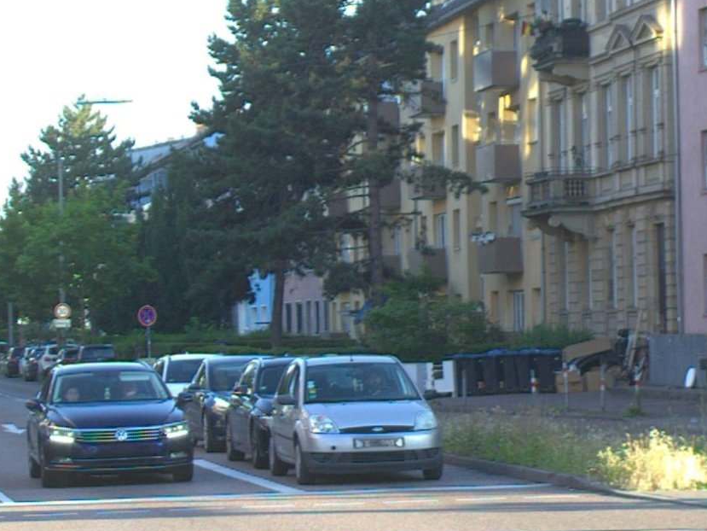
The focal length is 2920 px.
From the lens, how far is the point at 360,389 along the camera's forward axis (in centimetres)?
3300

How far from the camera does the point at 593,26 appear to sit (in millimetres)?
79489

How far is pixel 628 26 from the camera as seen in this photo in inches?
2969

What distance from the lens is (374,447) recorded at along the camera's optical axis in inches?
1299

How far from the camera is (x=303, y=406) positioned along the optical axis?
33.1 meters

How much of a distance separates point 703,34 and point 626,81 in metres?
5.84

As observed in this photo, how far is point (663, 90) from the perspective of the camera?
240ft

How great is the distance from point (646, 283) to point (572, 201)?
428 centimetres

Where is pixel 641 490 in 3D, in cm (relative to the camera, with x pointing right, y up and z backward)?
(247, -191, -2502)

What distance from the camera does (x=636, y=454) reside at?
2976 cm

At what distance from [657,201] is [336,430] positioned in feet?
136

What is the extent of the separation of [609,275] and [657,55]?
7.86 meters

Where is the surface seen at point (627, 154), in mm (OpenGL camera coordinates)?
(7066, 2832, -75785)

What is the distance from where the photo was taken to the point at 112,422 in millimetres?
34146

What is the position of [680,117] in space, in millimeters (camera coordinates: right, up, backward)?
(7949, 3566, -71353)

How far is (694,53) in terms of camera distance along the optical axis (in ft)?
232
